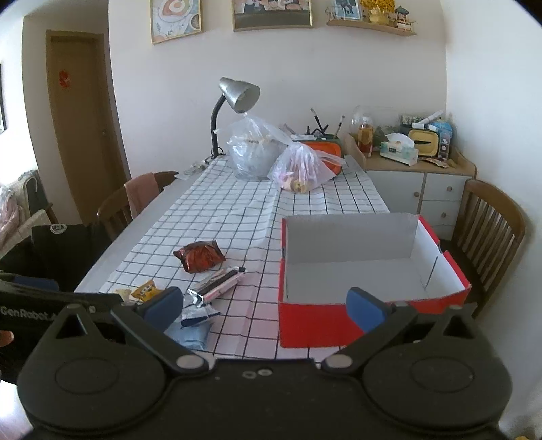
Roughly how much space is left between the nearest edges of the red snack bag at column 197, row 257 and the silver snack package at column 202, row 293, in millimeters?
26 millimetres
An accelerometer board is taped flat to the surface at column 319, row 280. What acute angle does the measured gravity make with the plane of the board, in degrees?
89 degrees
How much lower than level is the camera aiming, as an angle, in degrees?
30 degrees
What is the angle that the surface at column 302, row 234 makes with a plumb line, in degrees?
4 degrees
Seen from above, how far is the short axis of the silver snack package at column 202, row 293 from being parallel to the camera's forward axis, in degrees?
54 degrees
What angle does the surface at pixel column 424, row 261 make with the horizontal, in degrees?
88 degrees
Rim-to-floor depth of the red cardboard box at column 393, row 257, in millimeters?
104 millimetres
